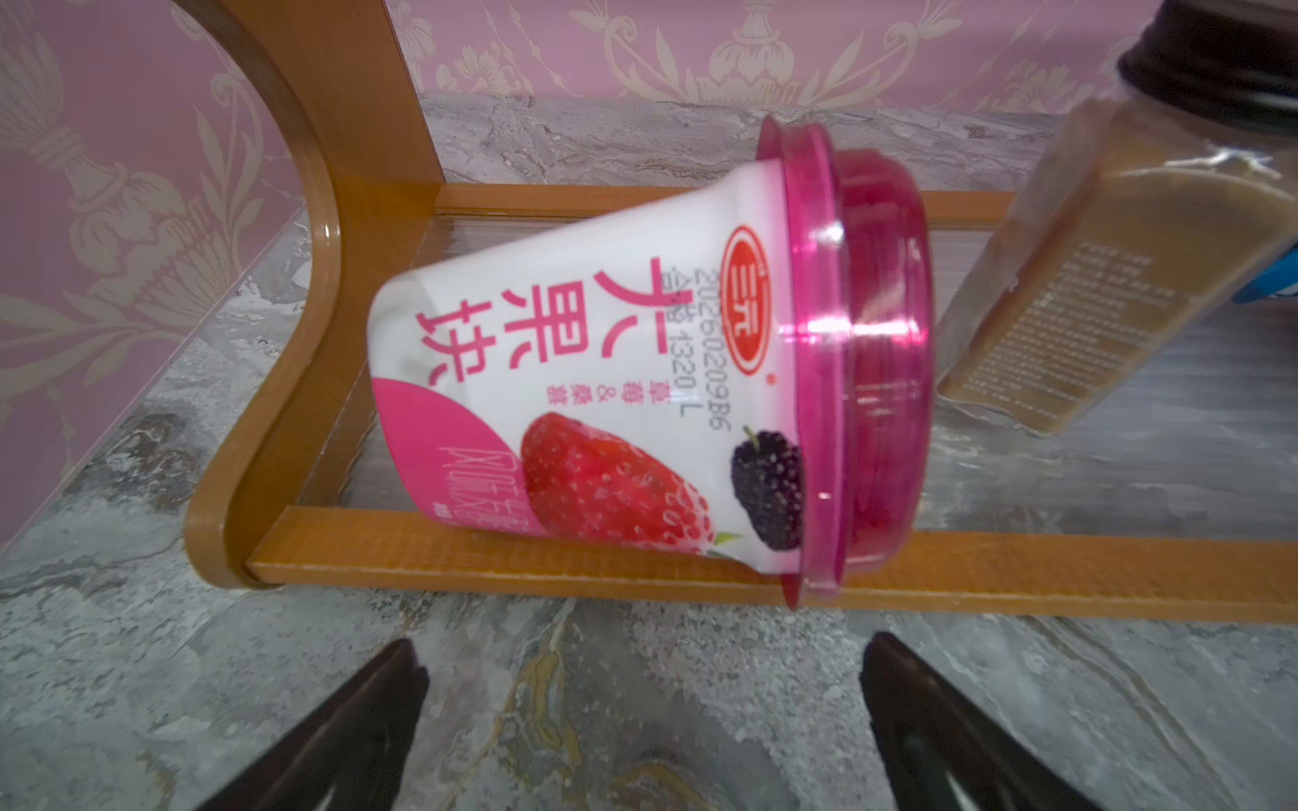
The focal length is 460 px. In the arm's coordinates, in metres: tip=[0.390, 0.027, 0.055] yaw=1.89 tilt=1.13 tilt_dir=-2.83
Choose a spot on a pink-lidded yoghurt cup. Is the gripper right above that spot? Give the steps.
Pink-lidded yoghurt cup: at (633, 373)
Where the gripper would land: (642, 689)
Offset right in the picture ≈ -0.003 m
Offset up in the picture ≈ 0.038 m
Picture right, in the arm's axes = (cos(yaw), sin(yaw)) = (cos(1.89), sin(1.89)) = (-0.314, 0.949)
Picture up, in the arm's axes = (-sin(yaw), cos(yaw)) = (-0.949, -0.314)
Move = offset right × picture right + offset up × picture up = -0.003 × (-0.314, 0.949) + 0.038 × (-0.949, -0.314) = (-0.035, -0.015) m
New position = tip + move = (0.390, 0.027) + (-0.035, -0.015) = (0.355, 0.012) m
Length of the move = √((-0.035)² + (-0.015)²) = 0.038 m
Lined up (within 0.02 m)? 0.038 ≥ 0.02, so no
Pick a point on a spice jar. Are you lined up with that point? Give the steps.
Spice jar: at (1124, 265)
Where the gripper would land: (642, 689)
Offset right in the picture ≈ 0.114 m
Offset up in the picture ≈ 0.072 m
Picture right, in the arm's axes = (cos(yaw), sin(yaw)) = (cos(1.89), sin(1.89)) = (-0.314, 0.949)
Picture up, in the arm's axes = (-sin(yaw), cos(yaw)) = (-0.949, -0.314)
Move = offset right × picture right + offset up × picture up = 0.114 × (-0.314, 0.949) + 0.072 × (-0.949, -0.314) = (-0.104, 0.086) m
New position = tip + move = (0.390, 0.027) + (-0.104, 0.086) = (0.286, 0.113) m
Length of the move = √((-0.104)² + 0.086²) = 0.135 m
Lined up (within 0.02 m)? 0.135 ≥ 0.02, so no
